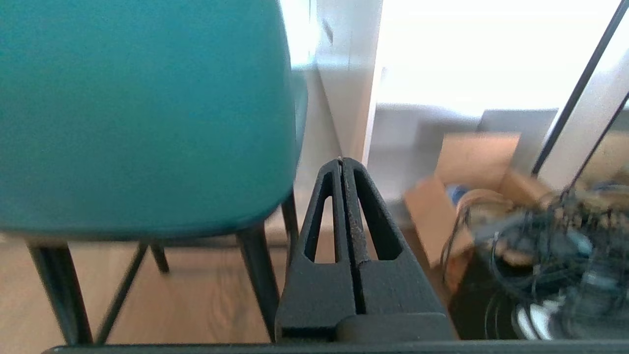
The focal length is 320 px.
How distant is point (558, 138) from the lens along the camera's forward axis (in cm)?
97.1

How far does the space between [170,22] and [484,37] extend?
2.548 ft

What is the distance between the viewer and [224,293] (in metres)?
0.902

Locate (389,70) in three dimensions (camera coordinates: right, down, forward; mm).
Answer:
(196, -300, 874)

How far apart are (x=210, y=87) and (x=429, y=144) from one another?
905mm

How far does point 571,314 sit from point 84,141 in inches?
28.77

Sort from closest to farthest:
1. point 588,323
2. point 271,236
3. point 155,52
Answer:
point 155,52
point 588,323
point 271,236

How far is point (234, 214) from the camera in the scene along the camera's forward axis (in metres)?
0.315

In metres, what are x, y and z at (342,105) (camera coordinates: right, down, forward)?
(0.100, -0.306, 1.340)

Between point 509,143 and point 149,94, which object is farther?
point 509,143

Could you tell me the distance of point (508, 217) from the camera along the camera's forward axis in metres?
0.818

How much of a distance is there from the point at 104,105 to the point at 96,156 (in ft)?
0.160

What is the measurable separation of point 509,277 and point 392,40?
2.080ft

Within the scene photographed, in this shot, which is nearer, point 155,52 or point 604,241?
point 155,52

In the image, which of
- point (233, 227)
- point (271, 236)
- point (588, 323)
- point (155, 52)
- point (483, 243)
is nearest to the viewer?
point (155, 52)

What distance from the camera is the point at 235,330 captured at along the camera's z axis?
0.818 m

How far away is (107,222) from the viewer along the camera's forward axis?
0.952ft

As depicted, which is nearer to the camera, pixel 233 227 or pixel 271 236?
pixel 233 227

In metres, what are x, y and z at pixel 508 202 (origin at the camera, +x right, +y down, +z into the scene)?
(0.585, 0.075, 0.968)

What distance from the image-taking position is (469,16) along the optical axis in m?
0.745

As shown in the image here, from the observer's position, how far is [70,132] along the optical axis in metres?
0.228

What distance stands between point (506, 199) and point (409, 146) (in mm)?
377

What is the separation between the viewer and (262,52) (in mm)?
222
